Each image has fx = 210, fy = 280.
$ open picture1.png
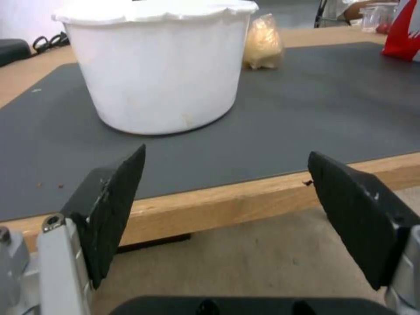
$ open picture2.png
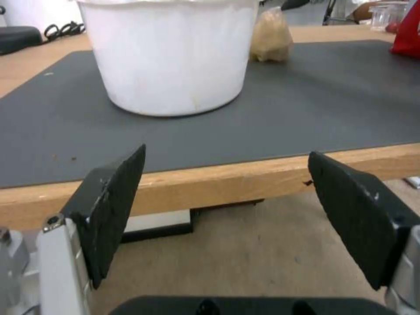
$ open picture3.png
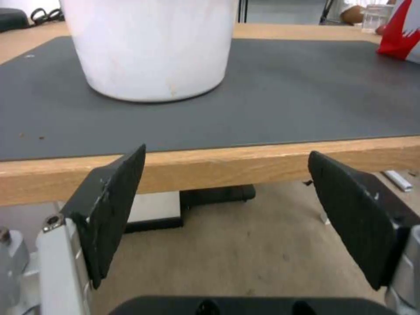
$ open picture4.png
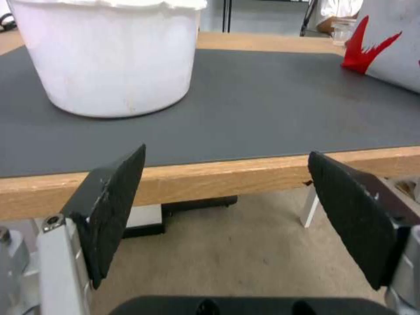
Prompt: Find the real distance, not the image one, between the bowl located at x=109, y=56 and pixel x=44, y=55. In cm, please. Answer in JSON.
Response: {"answer_cm": 7}

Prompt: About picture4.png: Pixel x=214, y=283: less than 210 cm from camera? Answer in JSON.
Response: {"answer": true}

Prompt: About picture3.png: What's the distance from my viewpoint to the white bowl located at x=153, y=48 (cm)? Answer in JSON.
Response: {"answer_cm": 22}

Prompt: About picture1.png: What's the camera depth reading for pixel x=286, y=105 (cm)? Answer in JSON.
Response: {"answer_cm": 30}

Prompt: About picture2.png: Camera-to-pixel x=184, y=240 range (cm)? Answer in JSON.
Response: {"answer_cm": 112}

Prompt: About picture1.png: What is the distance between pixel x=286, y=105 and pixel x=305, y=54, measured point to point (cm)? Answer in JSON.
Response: {"answer_cm": 26}

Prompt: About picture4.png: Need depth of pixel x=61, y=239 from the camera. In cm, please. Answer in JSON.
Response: {"answer_cm": 7}

